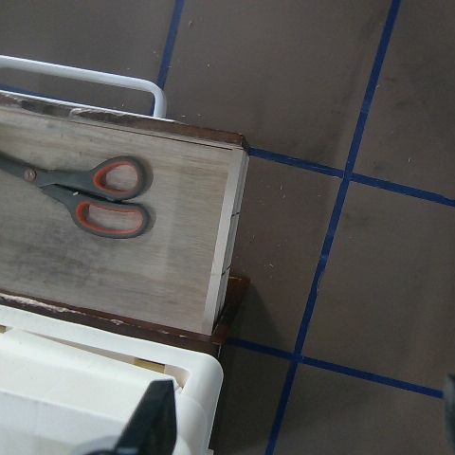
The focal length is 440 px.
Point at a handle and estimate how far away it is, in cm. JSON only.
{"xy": [104, 218], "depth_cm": 42.1}
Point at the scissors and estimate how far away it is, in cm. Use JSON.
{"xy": [92, 193], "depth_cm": 41.6}
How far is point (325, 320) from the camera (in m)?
0.55
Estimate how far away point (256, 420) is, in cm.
57.5
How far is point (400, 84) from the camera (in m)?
0.51
